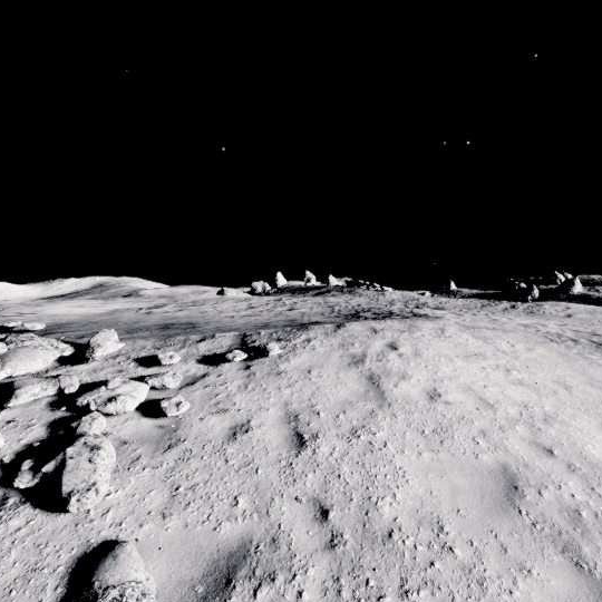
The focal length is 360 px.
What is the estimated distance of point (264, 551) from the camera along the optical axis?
387 centimetres

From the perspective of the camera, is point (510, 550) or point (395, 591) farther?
point (510, 550)

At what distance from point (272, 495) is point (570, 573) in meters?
3.44

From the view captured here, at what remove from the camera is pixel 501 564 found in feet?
12.8

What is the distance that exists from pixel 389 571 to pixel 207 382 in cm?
487

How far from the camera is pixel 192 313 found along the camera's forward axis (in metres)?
21.6

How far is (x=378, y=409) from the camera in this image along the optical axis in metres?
6.78

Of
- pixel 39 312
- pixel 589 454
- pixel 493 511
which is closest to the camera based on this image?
pixel 493 511

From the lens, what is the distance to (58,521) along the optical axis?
13.4ft

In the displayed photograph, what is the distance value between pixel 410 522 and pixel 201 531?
2.57 m

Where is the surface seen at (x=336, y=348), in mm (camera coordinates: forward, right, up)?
(9545, 917, -1325)

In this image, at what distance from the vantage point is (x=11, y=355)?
23.7 ft

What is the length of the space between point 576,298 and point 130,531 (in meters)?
72.0

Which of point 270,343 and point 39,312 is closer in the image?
point 270,343

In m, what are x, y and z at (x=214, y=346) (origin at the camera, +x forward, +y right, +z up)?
(9.26, -2.30, -1.24)

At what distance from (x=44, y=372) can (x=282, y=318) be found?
1207cm

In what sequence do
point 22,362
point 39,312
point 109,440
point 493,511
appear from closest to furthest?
point 493,511 < point 109,440 < point 22,362 < point 39,312

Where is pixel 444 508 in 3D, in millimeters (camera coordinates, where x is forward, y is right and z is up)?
(4596, 1866, -2748)

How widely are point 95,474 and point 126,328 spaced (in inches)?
382

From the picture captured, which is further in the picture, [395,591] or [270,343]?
[270,343]

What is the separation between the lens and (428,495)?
4798mm

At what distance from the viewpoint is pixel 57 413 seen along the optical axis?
611 centimetres

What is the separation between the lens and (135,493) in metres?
4.54
